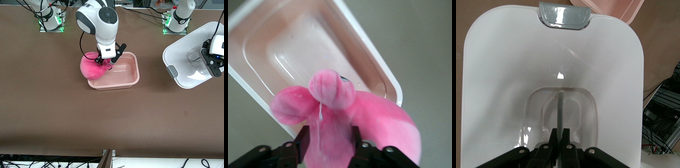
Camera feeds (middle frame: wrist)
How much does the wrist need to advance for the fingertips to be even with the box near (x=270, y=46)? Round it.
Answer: 22 cm
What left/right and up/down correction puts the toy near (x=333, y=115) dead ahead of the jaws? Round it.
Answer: right: 0 cm; up: 2 cm
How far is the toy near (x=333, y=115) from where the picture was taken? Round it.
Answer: 16 cm
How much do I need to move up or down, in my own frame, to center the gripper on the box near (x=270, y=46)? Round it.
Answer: up: 14 cm
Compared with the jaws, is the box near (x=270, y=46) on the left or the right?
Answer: left
